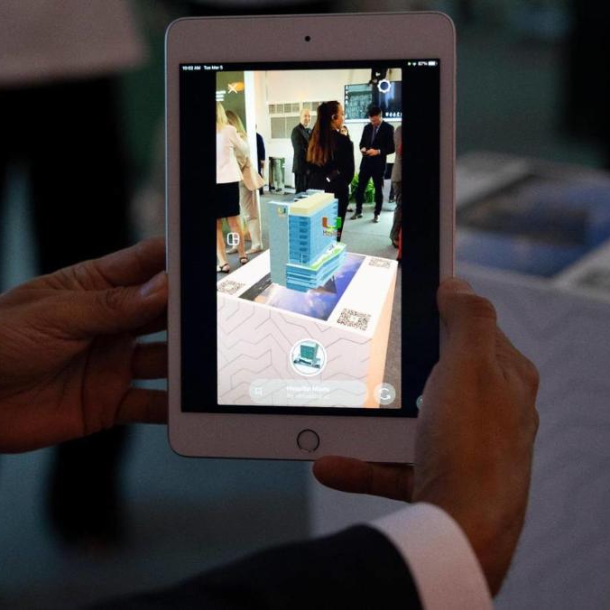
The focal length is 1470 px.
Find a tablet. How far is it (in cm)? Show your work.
Location: (307, 229)
Edge pixels: (289, 457), (321, 16)
Span in the image = √((321 - 289)² + (457 - 16)²) = 442 px
True span ≈ 20.3 cm
Depth = focal length · true span / span in the image = 1470 · 20.3 / 442 = 67.5 cm
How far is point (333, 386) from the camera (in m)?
0.686
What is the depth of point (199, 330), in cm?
68.4
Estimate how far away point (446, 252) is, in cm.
66.8
